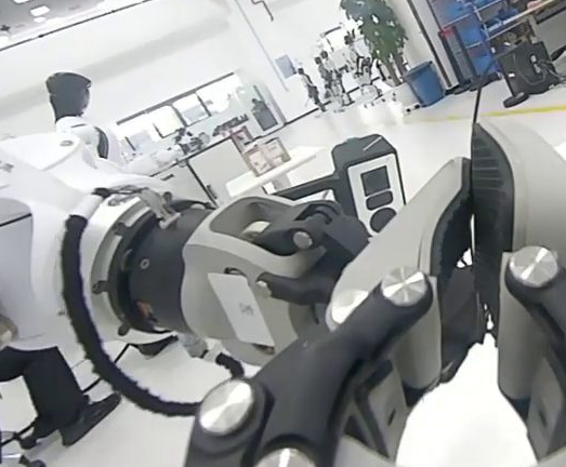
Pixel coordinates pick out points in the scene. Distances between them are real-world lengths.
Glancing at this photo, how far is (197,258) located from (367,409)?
0.503 feet

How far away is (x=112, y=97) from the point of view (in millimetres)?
7243

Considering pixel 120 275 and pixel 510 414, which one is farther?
pixel 510 414

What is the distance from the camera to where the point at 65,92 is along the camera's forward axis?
119.90 inches

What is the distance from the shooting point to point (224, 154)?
3824mm

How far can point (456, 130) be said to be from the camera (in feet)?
12.870

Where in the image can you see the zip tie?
(478,106)

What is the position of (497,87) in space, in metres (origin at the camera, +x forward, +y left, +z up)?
(4.388, -2.089, 1.455)

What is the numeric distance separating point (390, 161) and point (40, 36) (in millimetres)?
7760

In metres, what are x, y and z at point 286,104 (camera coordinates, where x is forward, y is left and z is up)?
(7.336, -0.071, 1.896)

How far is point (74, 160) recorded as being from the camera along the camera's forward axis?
0.299 metres

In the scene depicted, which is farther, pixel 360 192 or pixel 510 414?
pixel 510 414

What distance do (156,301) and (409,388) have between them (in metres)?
0.179

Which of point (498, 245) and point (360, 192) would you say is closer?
point (498, 245)

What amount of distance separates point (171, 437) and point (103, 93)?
5838 millimetres

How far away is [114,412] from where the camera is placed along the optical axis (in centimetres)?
289.6

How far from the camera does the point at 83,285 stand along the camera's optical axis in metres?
0.256

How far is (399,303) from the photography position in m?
0.082
